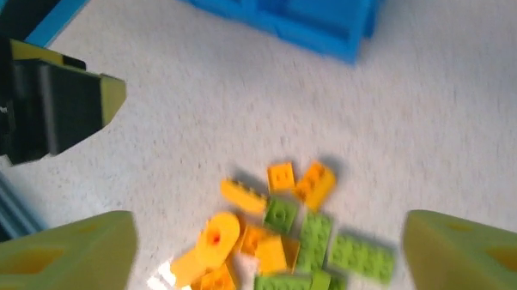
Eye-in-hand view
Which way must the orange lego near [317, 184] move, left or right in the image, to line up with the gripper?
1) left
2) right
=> 1
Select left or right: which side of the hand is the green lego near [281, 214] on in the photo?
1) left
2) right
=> 2
